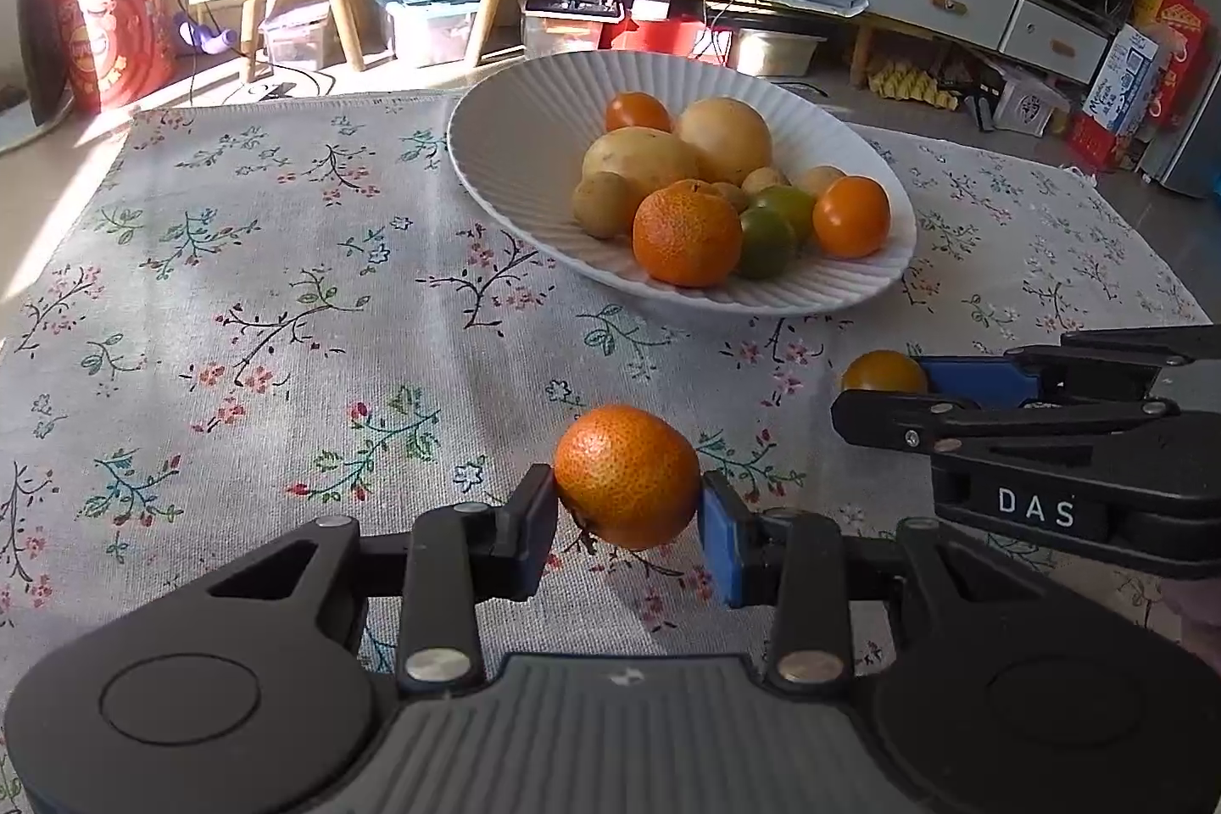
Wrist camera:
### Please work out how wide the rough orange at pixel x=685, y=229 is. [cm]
approx. 3.6 cm

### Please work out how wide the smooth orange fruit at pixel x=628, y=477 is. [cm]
approx. 3.5 cm

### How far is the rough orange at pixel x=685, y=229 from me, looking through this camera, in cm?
approx. 19.7 cm

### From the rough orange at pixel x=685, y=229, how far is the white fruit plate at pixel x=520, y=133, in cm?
approx. 11.9 cm

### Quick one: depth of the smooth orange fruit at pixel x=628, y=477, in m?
approx. 0.136 m

